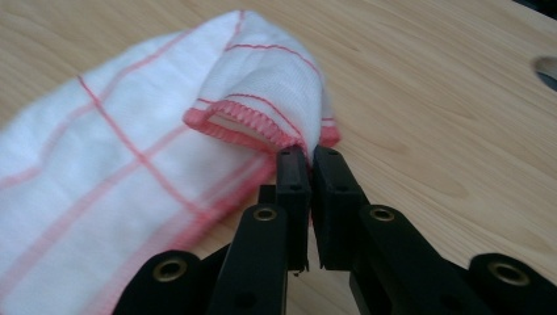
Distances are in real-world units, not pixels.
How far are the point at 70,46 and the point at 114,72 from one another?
0.053 meters

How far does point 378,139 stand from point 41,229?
0.597ft

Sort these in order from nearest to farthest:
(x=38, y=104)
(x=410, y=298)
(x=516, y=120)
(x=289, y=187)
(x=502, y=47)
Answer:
(x=410, y=298) → (x=289, y=187) → (x=38, y=104) → (x=516, y=120) → (x=502, y=47)

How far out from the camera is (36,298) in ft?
0.325

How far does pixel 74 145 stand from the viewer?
15.1 cm

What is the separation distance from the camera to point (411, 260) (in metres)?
0.057

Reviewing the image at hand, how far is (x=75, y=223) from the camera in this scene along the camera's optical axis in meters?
0.121

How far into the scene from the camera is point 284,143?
0.385 ft

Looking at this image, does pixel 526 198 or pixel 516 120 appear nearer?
pixel 526 198

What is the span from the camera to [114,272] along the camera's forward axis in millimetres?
109

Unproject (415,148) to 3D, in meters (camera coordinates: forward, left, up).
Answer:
(0.185, -0.089, 0.005)

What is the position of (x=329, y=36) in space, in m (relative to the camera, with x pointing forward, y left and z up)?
(0.234, -0.042, 0.100)

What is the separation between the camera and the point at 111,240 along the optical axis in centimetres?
11.7

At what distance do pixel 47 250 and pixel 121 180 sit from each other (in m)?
0.039

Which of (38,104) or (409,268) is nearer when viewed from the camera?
(409,268)

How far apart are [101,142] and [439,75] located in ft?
0.787

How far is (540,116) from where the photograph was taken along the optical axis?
0.211m

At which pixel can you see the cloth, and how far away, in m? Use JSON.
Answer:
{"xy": [99, 163], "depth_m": 0.144}
